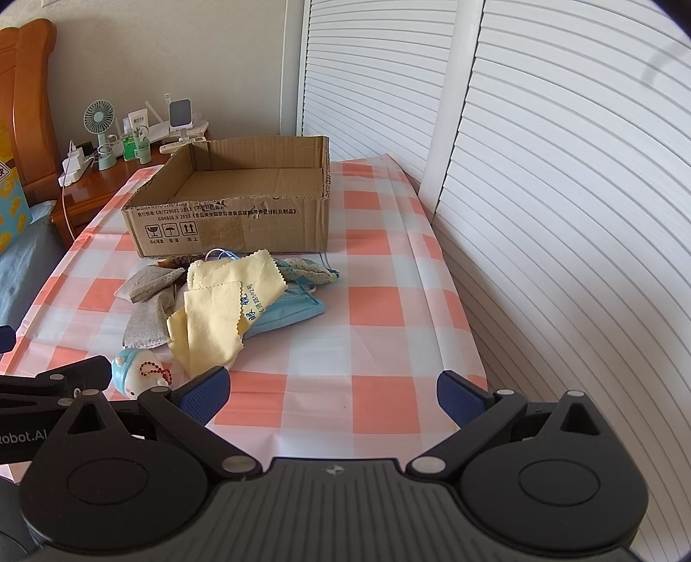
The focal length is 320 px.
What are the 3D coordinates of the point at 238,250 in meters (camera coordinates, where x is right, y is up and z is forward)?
(-0.115, 0.056, 0.371)

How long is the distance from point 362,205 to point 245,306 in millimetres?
284

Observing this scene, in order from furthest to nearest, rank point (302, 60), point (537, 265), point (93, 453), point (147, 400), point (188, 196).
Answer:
point (302, 60)
point (188, 196)
point (537, 265)
point (147, 400)
point (93, 453)

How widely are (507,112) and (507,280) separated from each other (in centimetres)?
23.4

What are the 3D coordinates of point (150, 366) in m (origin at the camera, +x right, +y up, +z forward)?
(-0.148, -0.056, 0.224)

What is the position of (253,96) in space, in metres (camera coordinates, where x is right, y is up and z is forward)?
(-0.288, 0.710, 0.959)

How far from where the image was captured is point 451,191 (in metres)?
0.470

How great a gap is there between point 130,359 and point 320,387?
0.529 feet

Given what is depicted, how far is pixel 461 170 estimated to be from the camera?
43.6 cm

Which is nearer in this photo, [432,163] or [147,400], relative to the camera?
[147,400]

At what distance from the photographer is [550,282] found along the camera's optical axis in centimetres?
34.4

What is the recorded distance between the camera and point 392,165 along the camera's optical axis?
24.05 inches

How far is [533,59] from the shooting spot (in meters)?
0.249

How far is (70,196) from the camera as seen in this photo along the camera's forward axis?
0.605 m

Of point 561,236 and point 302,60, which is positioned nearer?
point 561,236

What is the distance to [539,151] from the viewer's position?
30.2cm

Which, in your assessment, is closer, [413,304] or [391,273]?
[413,304]

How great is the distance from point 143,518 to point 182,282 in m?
0.327

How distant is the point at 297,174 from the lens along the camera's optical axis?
1.721 feet

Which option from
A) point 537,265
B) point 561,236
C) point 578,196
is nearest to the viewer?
point 578,196

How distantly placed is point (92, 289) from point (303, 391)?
30.3 cm

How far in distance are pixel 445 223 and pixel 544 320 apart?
0.759 feet

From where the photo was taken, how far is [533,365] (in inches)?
15.60
